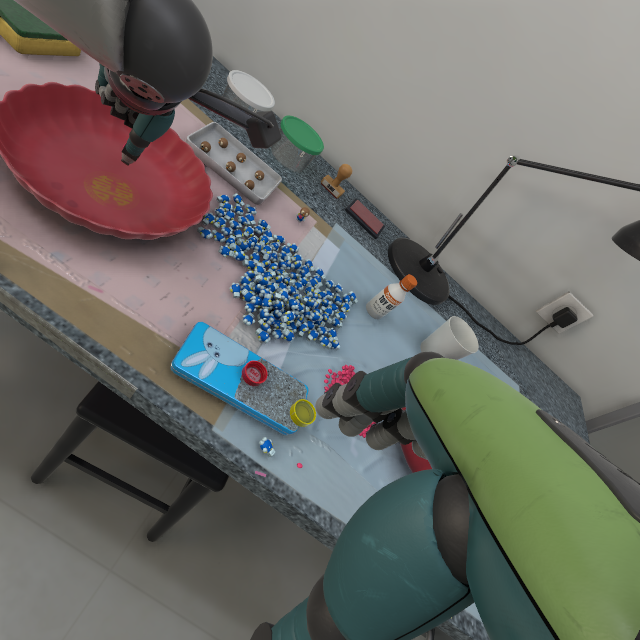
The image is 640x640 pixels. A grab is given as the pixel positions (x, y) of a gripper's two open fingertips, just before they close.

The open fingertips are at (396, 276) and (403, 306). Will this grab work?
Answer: Yes

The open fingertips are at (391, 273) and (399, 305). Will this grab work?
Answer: Yes

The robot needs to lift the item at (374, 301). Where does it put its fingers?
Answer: [[389, 280], [407, 302]]

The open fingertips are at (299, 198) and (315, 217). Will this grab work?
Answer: No

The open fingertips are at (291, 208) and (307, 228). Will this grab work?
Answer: Yes

